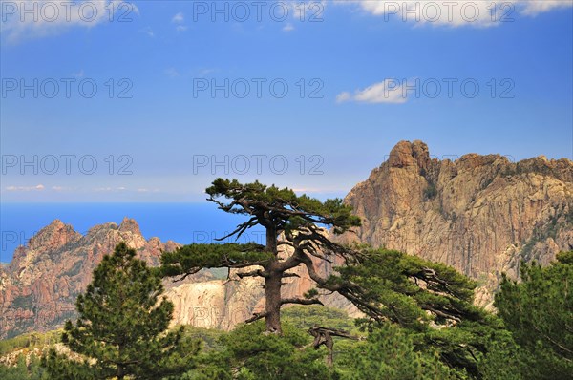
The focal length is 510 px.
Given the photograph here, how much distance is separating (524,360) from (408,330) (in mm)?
4245

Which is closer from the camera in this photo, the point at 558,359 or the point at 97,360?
the point at 558,359

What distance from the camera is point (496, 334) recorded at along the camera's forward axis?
21.0m

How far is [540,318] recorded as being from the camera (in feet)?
60.7

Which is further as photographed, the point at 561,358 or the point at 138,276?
the point at 138,276

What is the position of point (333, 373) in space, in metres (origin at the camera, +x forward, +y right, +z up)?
(19.66, 1.82, -7.07)

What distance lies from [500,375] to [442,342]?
3422 mm

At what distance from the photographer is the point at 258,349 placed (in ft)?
69.2

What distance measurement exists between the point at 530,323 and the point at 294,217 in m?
10.1

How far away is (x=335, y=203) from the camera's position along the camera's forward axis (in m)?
21.9

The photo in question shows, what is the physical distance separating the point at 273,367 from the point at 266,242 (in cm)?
622

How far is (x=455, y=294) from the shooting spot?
24.7 meters

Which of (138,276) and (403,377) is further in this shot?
(138,276)

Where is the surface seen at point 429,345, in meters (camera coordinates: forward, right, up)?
(21.23, 5.93, -6.45)

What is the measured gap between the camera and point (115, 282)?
75.8 feet

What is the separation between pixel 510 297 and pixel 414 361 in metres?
8.04

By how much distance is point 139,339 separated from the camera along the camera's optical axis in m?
23.2

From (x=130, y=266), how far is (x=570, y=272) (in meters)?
18.9

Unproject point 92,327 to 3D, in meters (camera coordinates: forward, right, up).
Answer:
(22.77, -8.66, -6.15)

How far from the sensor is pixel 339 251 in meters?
23.2

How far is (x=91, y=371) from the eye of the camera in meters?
22.2
